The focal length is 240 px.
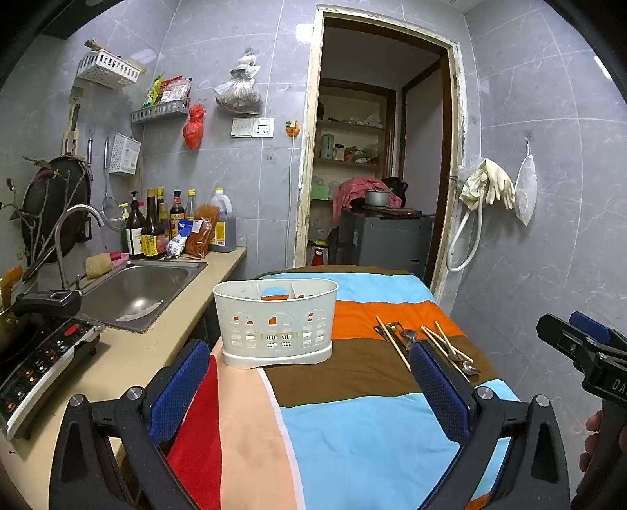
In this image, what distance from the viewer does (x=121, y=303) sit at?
0.65 m

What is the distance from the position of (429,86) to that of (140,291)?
214.2 centimetres

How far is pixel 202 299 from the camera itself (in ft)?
1.78

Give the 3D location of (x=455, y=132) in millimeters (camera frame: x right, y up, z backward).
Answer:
(704, 680, -864)

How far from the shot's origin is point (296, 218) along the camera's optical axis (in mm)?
971

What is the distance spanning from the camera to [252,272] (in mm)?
1036

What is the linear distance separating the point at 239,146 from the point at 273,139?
0.466 ft

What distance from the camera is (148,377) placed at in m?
0.29

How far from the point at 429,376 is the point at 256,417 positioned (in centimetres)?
26.0

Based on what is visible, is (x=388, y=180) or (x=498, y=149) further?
(x=388, y=180)

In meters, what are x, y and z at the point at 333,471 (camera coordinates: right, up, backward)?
(0.025, -0.214, -0.195)

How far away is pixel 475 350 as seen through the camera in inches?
16.16

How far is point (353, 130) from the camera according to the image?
2.01m

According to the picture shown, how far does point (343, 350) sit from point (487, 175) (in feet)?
3.01

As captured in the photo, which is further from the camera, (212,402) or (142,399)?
(212,402)

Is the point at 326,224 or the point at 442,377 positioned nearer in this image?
the point at 442,377

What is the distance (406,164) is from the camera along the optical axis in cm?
181.3

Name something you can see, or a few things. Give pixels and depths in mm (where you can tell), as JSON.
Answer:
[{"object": "steel sink", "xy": [137, 290], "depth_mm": 721}, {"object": "counter", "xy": [129, 353], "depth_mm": 323}, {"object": "white slotted utensil caddy", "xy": [275, 326], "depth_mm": 338}, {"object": "induction cooker", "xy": [43, 361]}]
